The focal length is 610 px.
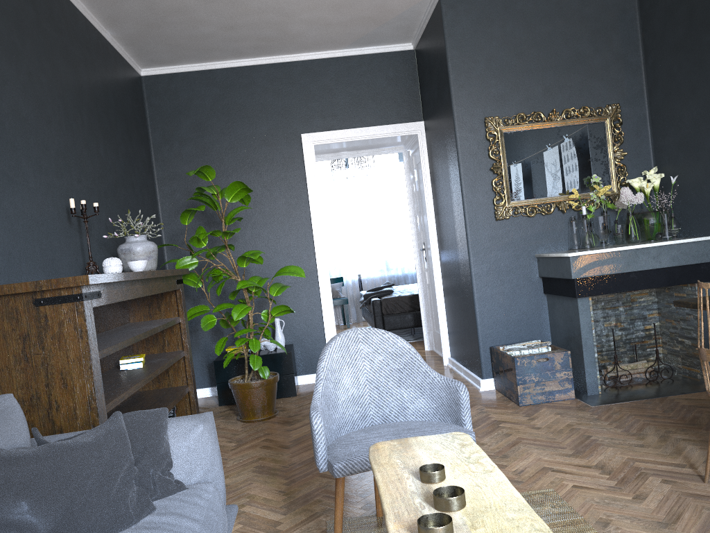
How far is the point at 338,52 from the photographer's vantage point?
18.4ft

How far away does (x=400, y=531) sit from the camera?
127 centimetres

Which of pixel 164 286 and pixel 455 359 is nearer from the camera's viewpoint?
pixel 164 286

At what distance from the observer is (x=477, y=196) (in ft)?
15.1

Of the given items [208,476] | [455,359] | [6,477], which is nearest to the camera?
[6,477]

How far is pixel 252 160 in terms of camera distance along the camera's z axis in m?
5.61

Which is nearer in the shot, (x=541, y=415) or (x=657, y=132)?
(x=541, y=415)

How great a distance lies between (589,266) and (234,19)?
316cm

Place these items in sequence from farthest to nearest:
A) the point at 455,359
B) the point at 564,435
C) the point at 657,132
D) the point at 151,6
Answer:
the point at 455,359
the point at 657,132
the point at 151,6
the point at 564,435

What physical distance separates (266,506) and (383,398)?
2.72ft

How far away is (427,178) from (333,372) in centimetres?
352

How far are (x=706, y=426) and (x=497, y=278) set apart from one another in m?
1.76

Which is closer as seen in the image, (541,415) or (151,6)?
(541,415)

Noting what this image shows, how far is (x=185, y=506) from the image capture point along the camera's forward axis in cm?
194

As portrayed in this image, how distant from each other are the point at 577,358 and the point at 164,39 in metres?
3.95

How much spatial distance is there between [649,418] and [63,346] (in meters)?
3.08

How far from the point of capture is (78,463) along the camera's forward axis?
1.71m

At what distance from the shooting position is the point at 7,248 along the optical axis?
273cm

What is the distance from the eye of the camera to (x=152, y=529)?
1760mm

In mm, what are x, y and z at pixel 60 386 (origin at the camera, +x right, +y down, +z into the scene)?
(-1160, 435, 2423)

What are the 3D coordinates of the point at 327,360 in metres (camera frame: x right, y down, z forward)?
(-0.11, 0.34, 2.49)

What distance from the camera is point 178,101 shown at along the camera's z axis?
5.56m

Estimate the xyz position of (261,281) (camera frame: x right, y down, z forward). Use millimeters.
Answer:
(-698, 38, 4599)
